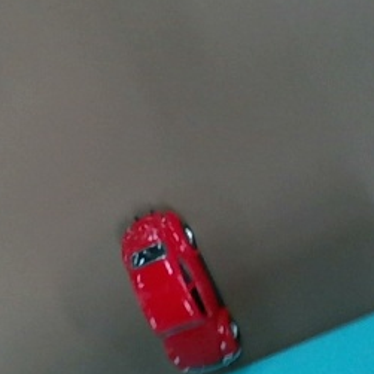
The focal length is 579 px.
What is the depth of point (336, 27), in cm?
29.1
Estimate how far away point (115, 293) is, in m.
0.353
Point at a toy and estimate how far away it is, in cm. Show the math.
Pixel: (179, 291)
Opposite edges: (141, 217), (214, 369)
Span in the image = sqrt((214 - 141)^2 + (369 - 217)^2) = 169 px
Physical span ≈ 9.7 cm
Distance from the camera = focal length * physical span / span in the image = 579 * 9.7 / 169 = 33.2 cm
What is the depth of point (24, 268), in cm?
36.6
